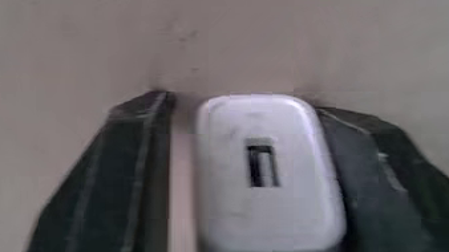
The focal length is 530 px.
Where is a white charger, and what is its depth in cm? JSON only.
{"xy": [269, 199], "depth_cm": 8.4}
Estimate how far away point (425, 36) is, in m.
0.098
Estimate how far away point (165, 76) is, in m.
0.102
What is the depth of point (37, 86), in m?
0.103
